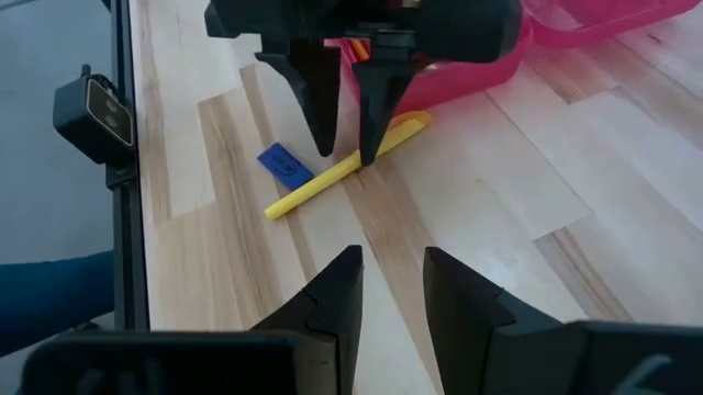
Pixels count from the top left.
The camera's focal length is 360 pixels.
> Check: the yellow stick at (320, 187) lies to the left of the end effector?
yes
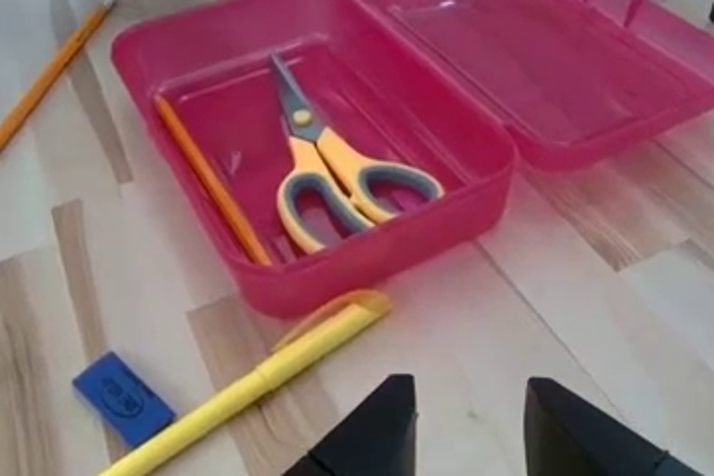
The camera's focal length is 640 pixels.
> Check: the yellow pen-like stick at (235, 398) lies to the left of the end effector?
yes
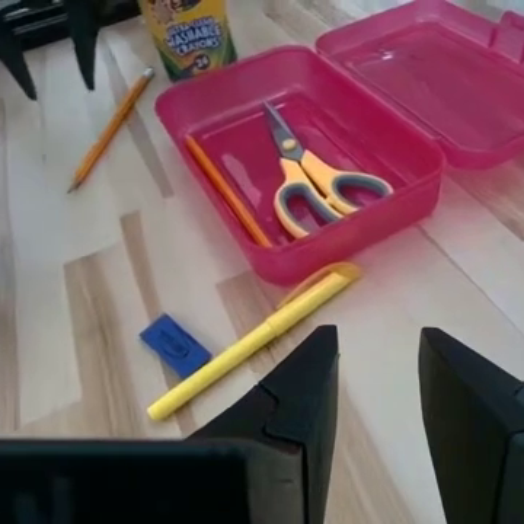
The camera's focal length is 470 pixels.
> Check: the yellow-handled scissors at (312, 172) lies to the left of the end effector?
yes
